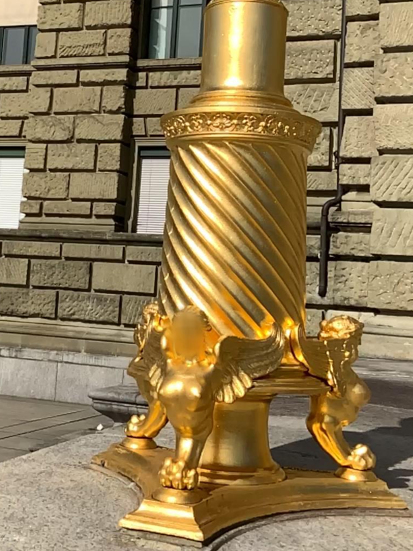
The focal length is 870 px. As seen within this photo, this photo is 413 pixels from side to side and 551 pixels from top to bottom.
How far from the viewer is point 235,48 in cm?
218

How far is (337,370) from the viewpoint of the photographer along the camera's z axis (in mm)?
2361

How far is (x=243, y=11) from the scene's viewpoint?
2.16 meters

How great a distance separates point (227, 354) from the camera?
80.7 inches

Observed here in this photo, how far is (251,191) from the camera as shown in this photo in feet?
7.12

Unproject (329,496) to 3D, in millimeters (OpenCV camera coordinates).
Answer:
(296, 534, 2223)

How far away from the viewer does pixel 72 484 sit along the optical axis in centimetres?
228

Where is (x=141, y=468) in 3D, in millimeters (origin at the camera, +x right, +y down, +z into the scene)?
(-172, 504, 2358)

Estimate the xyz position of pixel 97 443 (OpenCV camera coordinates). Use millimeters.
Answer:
(-340, 517, 2745)

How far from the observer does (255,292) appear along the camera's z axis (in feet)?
7.10

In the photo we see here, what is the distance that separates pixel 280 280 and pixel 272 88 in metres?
0.49

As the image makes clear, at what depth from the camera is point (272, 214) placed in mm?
2194

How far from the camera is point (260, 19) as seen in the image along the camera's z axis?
217 centimetres
